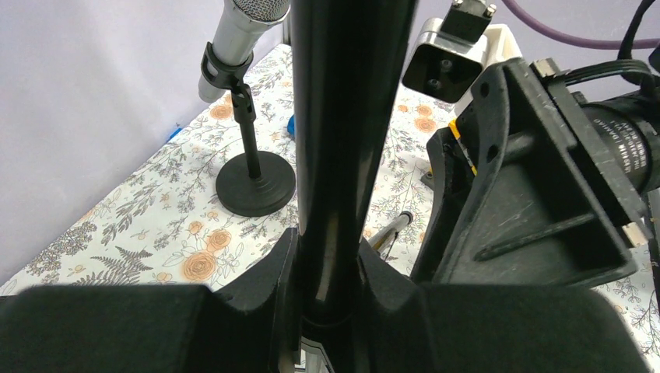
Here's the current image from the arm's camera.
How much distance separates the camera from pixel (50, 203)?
around 401 millimeters
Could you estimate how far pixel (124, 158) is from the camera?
around 475 millimeters
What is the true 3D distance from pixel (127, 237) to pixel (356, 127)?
around 450 millimeters
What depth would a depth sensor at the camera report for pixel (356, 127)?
around 67 millimeters
